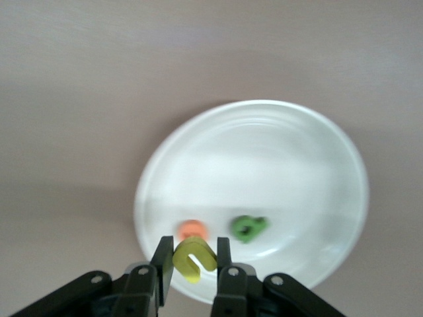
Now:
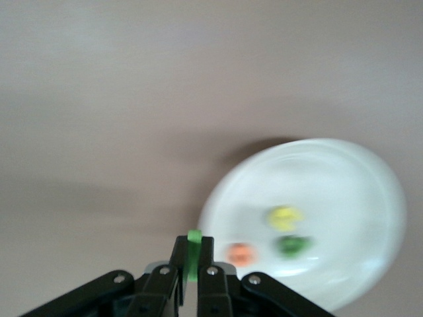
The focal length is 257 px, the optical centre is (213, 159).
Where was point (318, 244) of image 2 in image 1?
[280, 227]
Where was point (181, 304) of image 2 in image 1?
on the gripper
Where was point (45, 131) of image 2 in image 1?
out of view
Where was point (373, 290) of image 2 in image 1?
[343, 277]
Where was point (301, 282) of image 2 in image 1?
[261, 268]
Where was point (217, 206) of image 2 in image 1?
[158, 181]
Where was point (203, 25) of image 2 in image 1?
out of view
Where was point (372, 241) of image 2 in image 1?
[340, 224]
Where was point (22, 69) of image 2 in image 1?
out of view
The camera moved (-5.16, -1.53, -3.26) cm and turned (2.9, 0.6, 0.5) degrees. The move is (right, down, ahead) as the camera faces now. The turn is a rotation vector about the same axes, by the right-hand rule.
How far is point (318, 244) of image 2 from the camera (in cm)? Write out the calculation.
Same point in image 1: (280, 227)
Lens distortion: small
With the camera's turn undone = (280, 227) rotated by (-2.9, -0.6, -0.5) degrees = (279, 240)
Disparity in x = 279 − 318 = -39 px
Pixels from centre = 279 − 213 = 66 px
Depth = (focal length × move right − pixels from centre × move ahead) ÷ disparity = (257 × (-5.16) − 66 × (-3.26)) ÷ (-39) = (-1326.12 − (-215.16)) ÷ (-39) = -1110.96 ÷ (-39) = 28.5 cm
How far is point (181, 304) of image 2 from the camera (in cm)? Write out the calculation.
Same point in image 1: it moves with the camera, so can't triangulate
Depth by eye ≈ 13.2 cm
